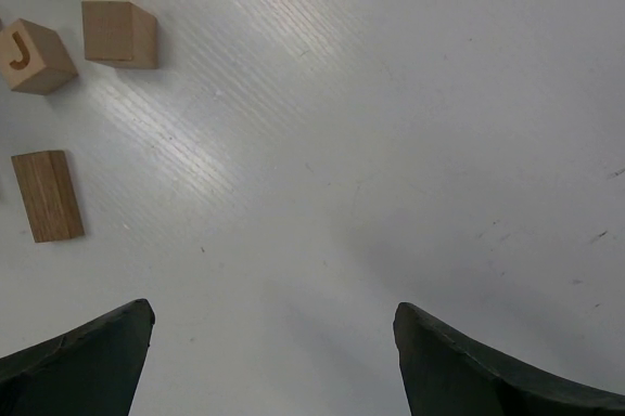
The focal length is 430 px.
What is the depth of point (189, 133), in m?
0.268
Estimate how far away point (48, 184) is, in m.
0.278
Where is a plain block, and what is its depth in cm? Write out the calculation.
Position in the image: (119, 31)
Edge pixels: (84, 35), (156, 35)
Size in the image = 156 - 84 = 72 px
True size ~ 4.0 cm
Distance = focal length * true size / size in the image = 430 * 4.0 / 72 = 23.9 cm
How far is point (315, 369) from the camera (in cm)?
29.7
